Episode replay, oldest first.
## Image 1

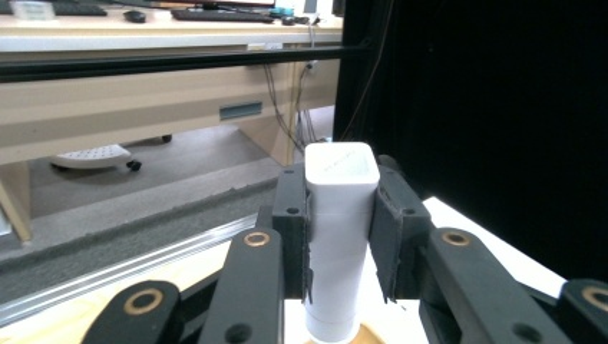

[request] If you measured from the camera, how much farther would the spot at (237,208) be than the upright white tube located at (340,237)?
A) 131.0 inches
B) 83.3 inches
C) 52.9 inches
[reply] C
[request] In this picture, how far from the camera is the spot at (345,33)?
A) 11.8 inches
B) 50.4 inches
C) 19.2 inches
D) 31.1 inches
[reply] B
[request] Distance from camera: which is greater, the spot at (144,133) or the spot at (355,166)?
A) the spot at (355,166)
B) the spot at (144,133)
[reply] B
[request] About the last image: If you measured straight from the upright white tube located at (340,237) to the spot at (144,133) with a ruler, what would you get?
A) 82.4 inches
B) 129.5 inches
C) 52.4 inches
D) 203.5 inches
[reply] C
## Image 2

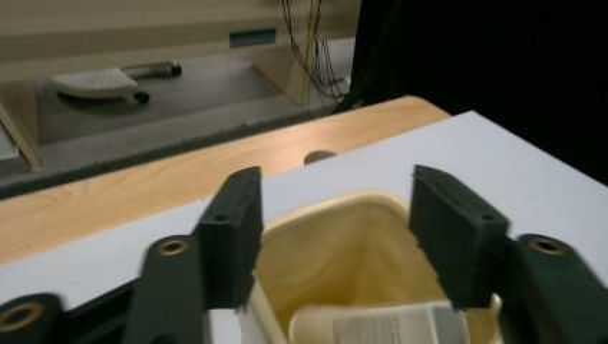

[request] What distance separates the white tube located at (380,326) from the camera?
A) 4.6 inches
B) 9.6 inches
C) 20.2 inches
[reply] A
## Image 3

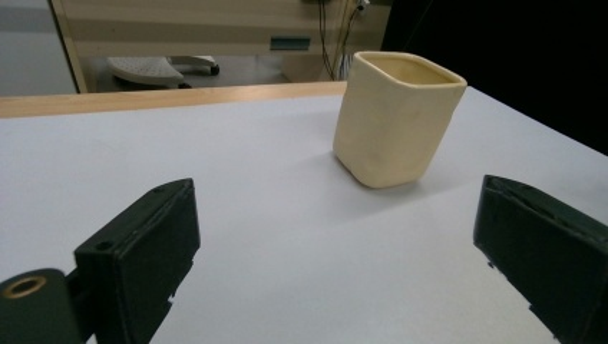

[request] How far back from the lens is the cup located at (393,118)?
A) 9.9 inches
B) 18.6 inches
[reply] A
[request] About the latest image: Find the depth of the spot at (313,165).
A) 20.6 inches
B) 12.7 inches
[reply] B
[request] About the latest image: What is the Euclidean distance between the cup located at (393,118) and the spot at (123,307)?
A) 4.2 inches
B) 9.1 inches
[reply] B
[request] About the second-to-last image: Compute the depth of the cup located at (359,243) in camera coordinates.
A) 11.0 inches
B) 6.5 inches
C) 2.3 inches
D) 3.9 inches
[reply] B
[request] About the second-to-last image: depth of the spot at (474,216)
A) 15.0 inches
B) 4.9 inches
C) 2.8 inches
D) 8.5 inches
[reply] C
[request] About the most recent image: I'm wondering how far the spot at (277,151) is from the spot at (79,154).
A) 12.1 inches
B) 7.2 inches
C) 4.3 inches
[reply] B
